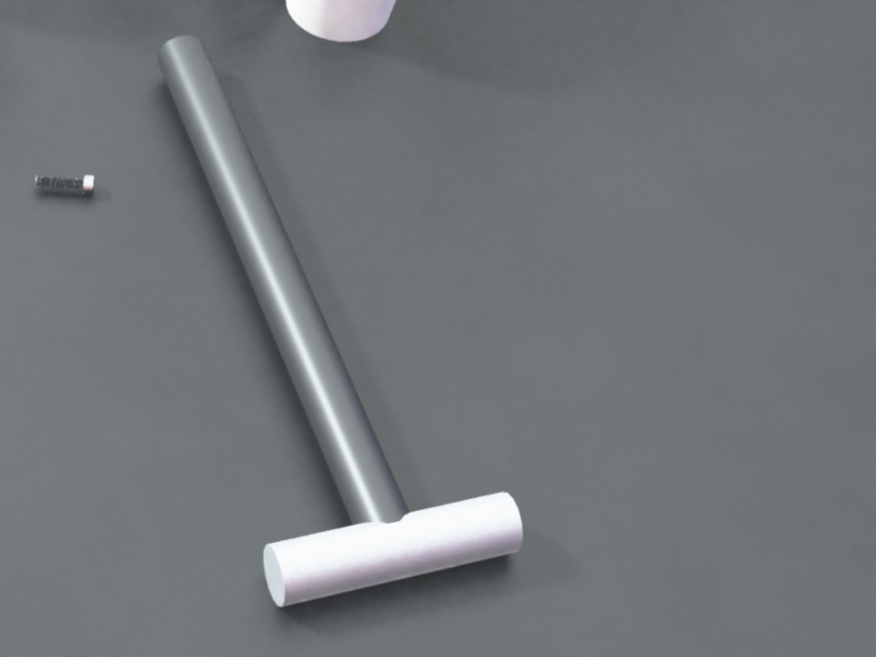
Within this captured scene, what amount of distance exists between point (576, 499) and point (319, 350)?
0.134 m

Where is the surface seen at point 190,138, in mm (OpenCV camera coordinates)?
(-122, -94, 1162)

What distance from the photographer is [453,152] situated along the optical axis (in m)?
1.198

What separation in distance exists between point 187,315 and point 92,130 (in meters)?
0.125

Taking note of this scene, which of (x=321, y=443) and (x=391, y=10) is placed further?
(x=391, y=10)

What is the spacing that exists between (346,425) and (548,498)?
0.328ft

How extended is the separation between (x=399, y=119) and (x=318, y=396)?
0.209 meters

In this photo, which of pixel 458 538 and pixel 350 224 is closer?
pixel 458 538

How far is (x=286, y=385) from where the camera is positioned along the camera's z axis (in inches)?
42.69

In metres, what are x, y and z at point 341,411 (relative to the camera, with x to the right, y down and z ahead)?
(-0.043, 0.037, 1.048)

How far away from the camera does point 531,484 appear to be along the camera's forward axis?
107.1cm

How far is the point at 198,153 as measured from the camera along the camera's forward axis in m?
1.150

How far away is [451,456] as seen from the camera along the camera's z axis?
107.4 cm

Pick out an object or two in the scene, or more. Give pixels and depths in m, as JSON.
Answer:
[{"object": "hammer", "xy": [321, 382], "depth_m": 1.057}]

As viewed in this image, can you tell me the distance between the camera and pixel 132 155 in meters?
1.161

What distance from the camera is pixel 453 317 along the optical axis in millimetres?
1128

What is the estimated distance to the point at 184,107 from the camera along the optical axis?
1162 millimetres

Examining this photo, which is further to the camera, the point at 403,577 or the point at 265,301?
the point at 265,301
